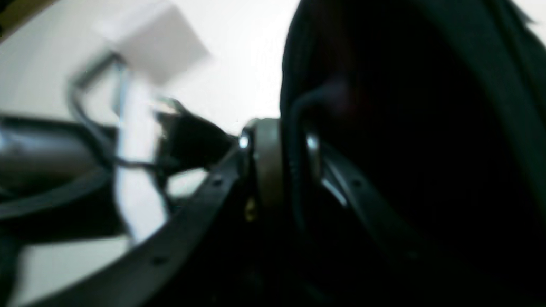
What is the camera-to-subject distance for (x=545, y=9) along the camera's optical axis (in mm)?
243

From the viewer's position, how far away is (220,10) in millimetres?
339

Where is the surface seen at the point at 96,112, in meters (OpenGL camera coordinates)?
(-0.181, 0.042, -0.309)

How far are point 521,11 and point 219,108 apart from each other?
286 mm

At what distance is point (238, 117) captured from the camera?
0.842 ft

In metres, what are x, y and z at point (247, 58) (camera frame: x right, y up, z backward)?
(-0.025, 0.094, -0.291)

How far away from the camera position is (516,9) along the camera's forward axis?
0.250 metres

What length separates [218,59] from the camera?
30.0cm

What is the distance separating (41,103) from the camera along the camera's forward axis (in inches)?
13.01

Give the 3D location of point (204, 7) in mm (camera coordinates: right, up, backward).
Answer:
(-79, 171, -348)

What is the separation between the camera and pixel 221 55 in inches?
11.89

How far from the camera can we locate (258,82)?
0.893 feet

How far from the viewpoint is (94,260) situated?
0.231 meters
